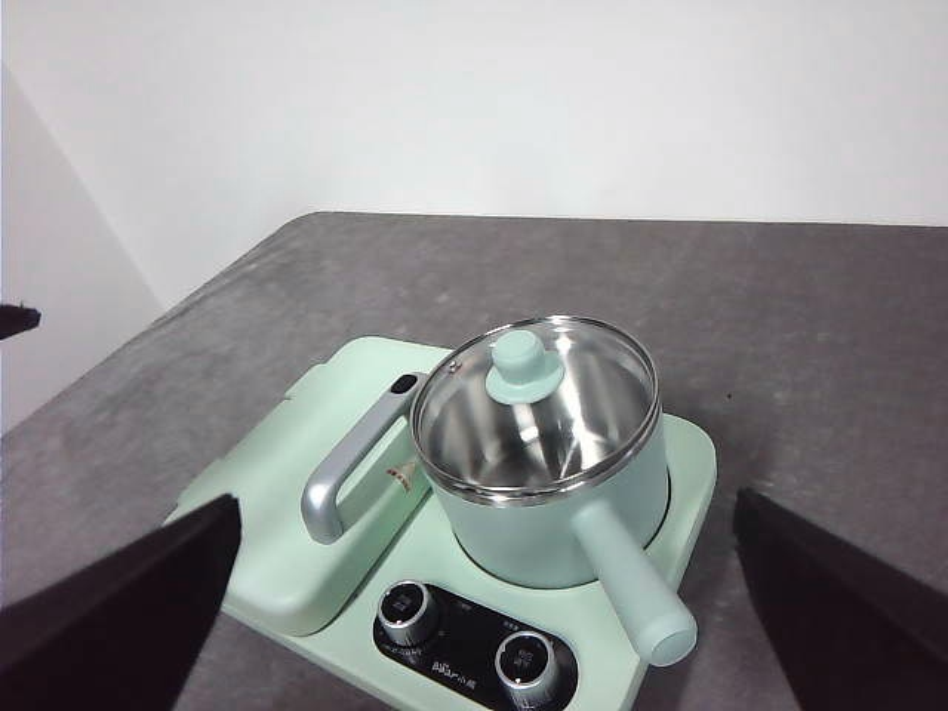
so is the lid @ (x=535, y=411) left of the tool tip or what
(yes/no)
No
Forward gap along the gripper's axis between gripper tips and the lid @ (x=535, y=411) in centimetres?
26.3
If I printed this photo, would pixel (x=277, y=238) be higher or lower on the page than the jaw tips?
Higher
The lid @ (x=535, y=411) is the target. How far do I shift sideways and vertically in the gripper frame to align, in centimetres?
right 3.0 / down 10.8
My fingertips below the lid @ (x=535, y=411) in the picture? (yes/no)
Yes
